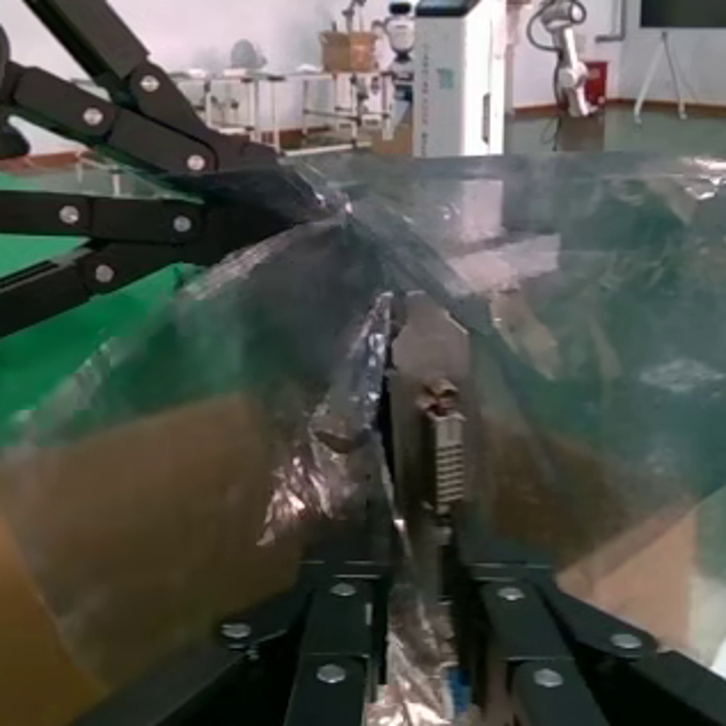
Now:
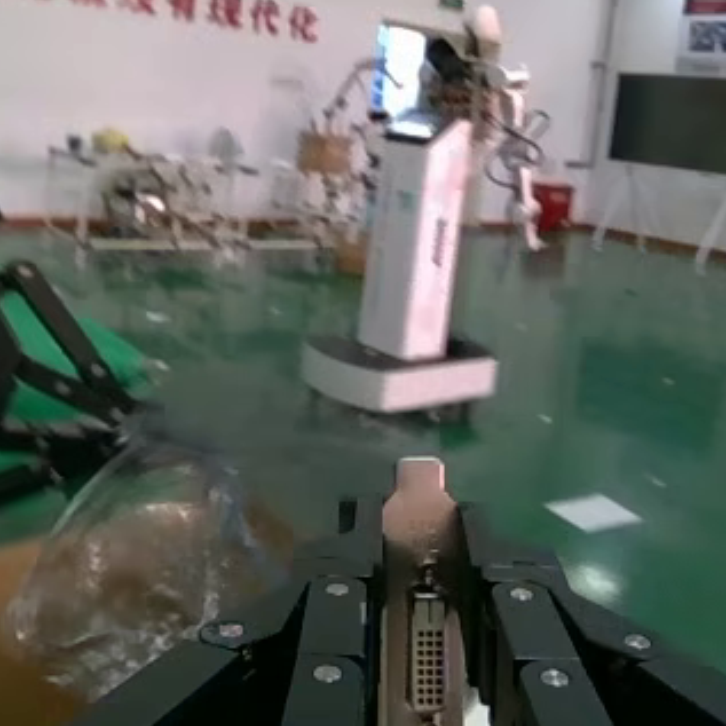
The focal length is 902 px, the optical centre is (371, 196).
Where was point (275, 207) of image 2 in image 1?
[306, 114]
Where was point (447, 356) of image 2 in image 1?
[509, 234]
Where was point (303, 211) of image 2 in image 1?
[334, 115]
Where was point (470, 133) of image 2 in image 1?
out of view
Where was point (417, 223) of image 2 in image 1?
[462, 100]
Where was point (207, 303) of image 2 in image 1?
hidden
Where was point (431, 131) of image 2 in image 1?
[466, 1]
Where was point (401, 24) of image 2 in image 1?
out of view
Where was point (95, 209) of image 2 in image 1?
hidden
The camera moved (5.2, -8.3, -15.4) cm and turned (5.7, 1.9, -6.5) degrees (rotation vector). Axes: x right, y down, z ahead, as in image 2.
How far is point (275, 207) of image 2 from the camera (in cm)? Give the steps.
In image 1: (306, 114)
Lens distortion: small
Without the rotation = (306, 114) rotated by (-5.7, -1.9, 6.5) degrees = (281, 195)
Shift in y = 195 − 207 = -12 px
Pixels from centre = 195 − 196 = -1 px
Depth = (focal length × move down − pixels from centre × move ahead) ÷ shift = (902 × (-8.3) − (-1) × (-15.4)) ÷ (-12) = (-7486.6 − 15.4) ÷ (-12) = -7502 ÷ (-12) = 625.2 cm
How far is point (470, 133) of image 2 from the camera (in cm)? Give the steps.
In image 1: out of view, so can't triangulate
Depth by eye ≈ 342.3 cm
